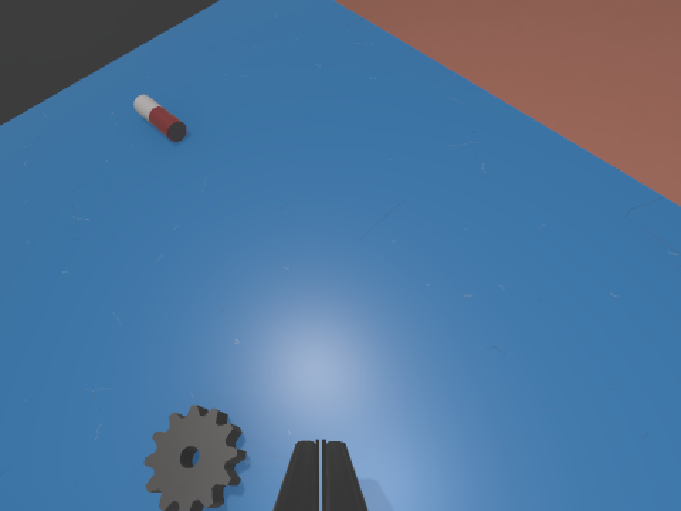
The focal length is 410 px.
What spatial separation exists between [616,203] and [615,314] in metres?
0.055

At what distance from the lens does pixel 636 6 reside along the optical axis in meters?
1.515

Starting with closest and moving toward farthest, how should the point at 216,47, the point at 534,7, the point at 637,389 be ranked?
the point at 637,389
the point at 216,47
the point at 534,7

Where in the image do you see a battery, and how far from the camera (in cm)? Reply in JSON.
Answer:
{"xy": [161, 118], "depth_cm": 26.5}

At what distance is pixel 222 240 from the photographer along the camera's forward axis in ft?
0.728

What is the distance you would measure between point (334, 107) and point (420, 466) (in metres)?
0.205

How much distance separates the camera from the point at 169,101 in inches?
11.67

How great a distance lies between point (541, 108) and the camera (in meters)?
1.348

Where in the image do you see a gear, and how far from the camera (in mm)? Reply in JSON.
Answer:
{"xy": [180, 454], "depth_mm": 158}

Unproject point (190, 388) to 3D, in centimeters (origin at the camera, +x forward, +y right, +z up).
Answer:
(18.2, -6.9, -6.0)

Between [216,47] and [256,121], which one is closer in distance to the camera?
[256,121]

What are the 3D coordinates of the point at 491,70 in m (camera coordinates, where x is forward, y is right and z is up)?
(1.476, 0.515, 0.643)

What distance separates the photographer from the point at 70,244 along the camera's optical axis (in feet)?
0.786

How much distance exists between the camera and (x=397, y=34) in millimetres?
1674

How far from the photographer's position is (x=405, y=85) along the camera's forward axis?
0.260 m

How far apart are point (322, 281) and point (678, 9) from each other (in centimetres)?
189.5

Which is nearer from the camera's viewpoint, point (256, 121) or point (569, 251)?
point (569, 251)

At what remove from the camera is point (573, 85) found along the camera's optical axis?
1374 mm

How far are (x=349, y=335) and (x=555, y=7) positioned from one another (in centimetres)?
186.5
